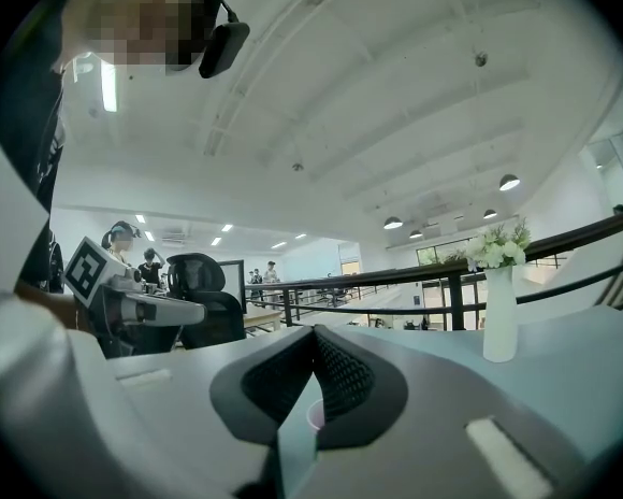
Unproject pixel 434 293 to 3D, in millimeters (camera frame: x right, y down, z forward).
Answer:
(5484, 2000, 6026)

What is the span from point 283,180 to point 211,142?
1761 millimetres

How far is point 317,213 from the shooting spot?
4425mm

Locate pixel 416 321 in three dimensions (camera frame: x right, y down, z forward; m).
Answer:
(4.672, 3.261, 6.139)

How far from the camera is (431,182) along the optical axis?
3967 millimetres

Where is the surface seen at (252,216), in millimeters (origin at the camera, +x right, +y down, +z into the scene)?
(-1198, -664, 3161)

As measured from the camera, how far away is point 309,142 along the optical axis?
2873 millimetres

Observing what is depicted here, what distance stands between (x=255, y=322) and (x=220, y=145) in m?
2.820

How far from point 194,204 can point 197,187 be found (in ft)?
1.014

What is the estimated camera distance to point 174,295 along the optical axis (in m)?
0.514

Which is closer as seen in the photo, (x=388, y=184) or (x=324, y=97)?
(x=324, y=97)

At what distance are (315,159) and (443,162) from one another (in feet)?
11.096

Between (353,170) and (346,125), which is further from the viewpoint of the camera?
(353,170)

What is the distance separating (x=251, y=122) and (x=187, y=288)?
2.760m

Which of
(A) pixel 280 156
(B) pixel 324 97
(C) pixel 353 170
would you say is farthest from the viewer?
(C) pixel 353 170

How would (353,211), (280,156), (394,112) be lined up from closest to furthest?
(394,112) < (280,156) < (353,211)

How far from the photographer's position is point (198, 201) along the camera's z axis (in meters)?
2.373

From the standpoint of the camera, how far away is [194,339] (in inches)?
23.08

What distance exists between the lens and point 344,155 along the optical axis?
328.2 cm

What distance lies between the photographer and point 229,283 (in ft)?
4.160

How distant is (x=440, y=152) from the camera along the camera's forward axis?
113.33 inches

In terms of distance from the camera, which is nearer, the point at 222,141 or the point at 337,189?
the point at 222,141

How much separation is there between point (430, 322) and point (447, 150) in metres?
6.566
